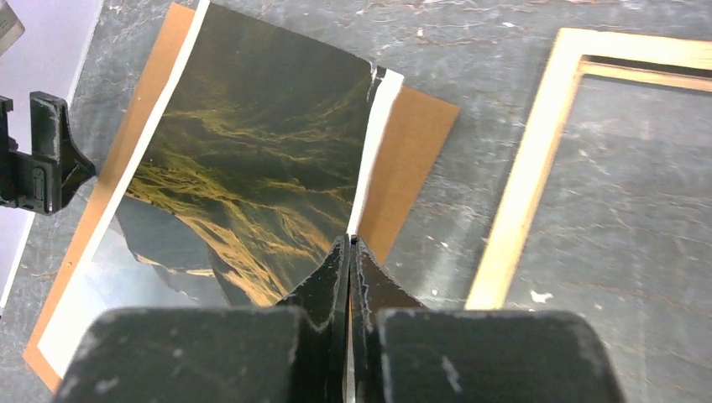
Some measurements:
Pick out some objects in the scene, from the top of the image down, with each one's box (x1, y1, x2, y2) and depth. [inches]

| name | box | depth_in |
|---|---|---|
| brown backing board | [24, 4, 459, 390] | 10.1 |
| wooden picture frame | [465, 28, 712, 310] | 8.9 |

